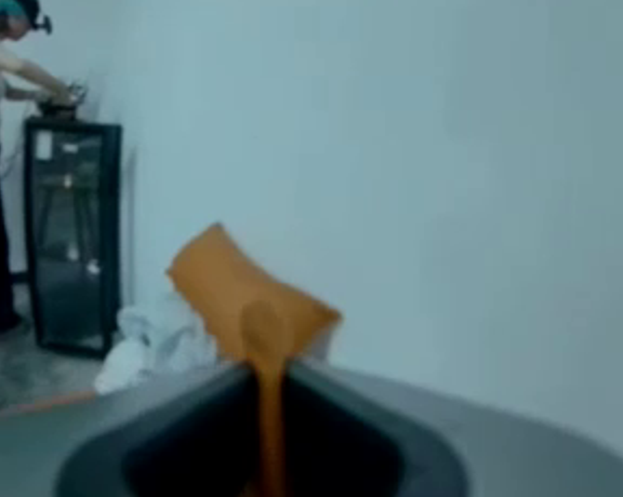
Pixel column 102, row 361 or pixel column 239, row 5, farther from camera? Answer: pixel column 102, row 361
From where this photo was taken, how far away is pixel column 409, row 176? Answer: around 426 mm
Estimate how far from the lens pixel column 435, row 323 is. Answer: around 433 mm
